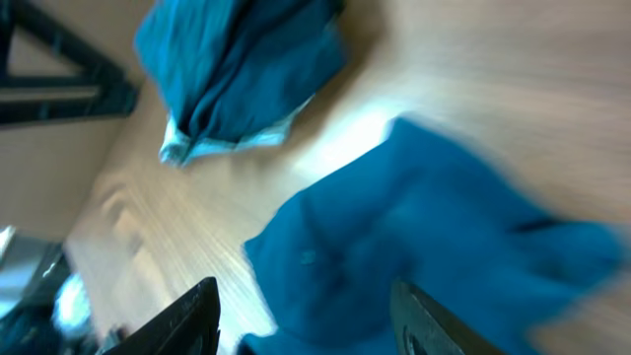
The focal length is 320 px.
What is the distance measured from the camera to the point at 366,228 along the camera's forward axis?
23.7cm

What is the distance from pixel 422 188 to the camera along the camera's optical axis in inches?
8.82

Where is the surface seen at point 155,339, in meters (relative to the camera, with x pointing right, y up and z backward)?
(-0.029, -0.030, -0.059)

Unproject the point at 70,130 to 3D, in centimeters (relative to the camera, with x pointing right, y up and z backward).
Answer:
(-52.5, 9.9, -68.7)

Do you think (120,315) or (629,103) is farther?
(120,315)

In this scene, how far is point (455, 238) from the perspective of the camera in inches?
8.36

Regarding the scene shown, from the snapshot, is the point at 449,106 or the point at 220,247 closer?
the point at 449,106

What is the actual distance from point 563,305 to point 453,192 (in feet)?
0.299

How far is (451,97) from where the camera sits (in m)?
0.291

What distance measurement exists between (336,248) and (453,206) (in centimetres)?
8.7

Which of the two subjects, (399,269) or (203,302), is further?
(399,269)

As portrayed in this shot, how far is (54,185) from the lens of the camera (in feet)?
2.299

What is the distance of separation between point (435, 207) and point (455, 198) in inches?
0.55

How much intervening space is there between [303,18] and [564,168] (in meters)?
0.269

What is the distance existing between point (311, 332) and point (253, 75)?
0.855ft

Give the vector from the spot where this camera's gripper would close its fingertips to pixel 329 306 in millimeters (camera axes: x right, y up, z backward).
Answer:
(13, -60, -140)

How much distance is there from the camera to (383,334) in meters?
0.232

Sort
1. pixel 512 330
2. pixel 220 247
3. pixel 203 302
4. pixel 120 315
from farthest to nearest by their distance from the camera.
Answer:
pixel 120 315, pixel 220 247, pixel 512 330, pixel 203 302

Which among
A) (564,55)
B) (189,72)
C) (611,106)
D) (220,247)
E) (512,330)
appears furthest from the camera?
(220,247)

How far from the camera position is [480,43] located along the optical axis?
28.9cm

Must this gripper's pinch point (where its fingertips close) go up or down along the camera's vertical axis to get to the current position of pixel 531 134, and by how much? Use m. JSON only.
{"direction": "up", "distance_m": 0.067}

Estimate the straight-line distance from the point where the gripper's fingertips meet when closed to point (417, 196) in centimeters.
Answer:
15.1

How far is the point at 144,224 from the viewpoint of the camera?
21.54 inches

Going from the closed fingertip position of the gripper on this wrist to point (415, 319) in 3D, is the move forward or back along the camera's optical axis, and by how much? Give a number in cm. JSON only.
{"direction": "back", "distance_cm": 1.8}

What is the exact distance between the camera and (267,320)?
1.112ft

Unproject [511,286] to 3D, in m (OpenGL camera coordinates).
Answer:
(0.124, -0.069, -0.198)

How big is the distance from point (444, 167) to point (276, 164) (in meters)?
0.224
